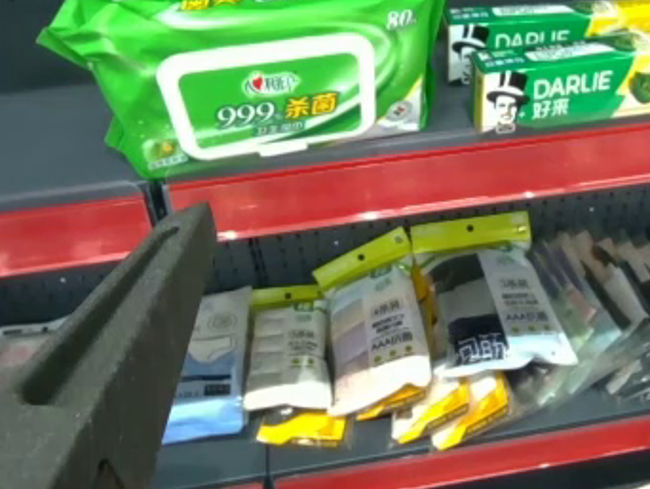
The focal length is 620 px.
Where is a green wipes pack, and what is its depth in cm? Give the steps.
Position in the image: (263, 44)
Opposite edges: (99, 86), (435, 34)
Apparent size = sqrt((435 - 99)^2 + (86 - 34)^2) = 340 px
Physical size: about 19.0 cm
Depth = focal length * physical size / apparent size = 620 * 19.0 / 340 = 34.6 cm
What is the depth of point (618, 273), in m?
1.04
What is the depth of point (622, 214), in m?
1.01
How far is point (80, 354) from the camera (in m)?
0.09
